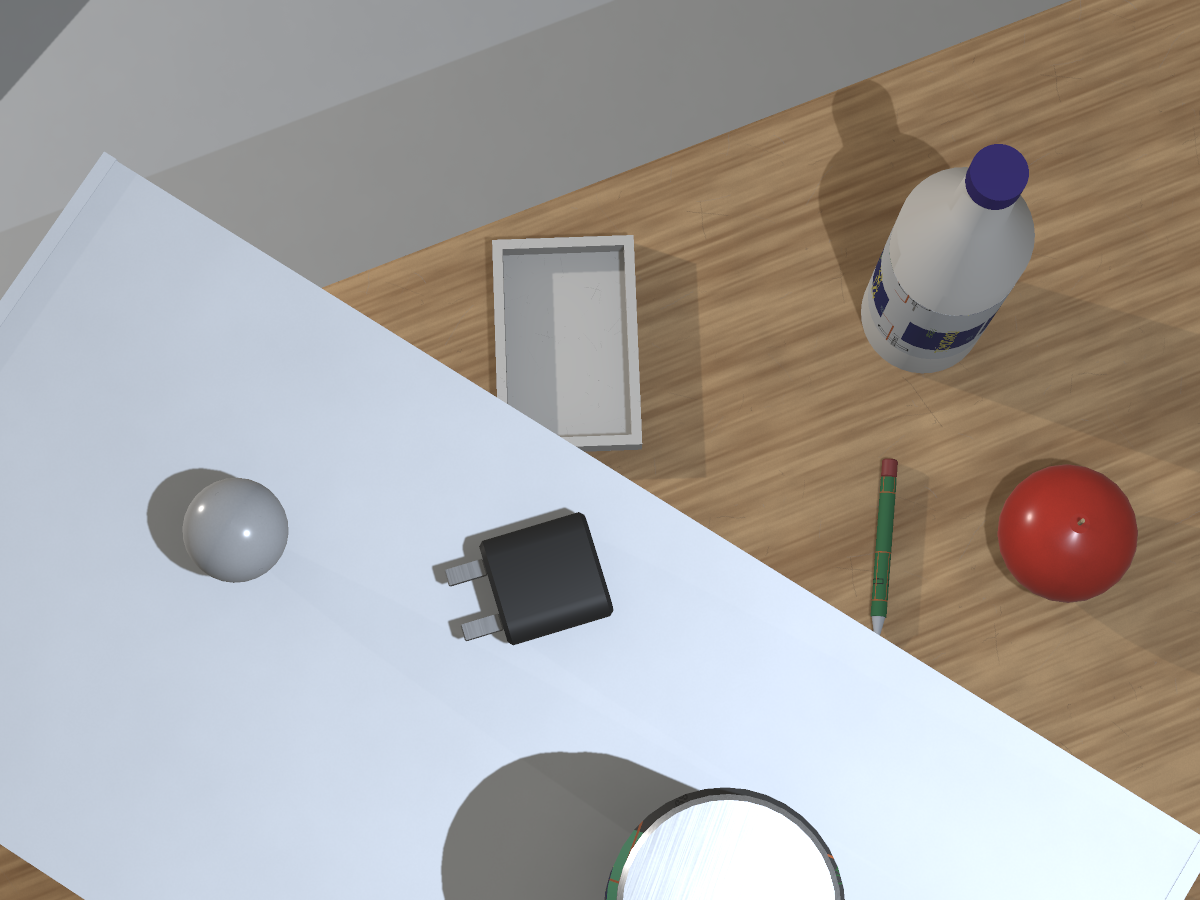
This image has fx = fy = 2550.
The estimated distance from the tray at <570, 337> to the ball at <235, 530> is 0.65 m.
The tray at <570, 337> appears at a camera distance of 1.58 m.
In camera coordinates, the spot at <510, 202> has a depth of 2.53 m.
The estimated depth of the charger at <538, 580> from the camera is 0.97 m.
Relative to the camera, the bottle at <950, 262> sits at a depth of 1.38 m.
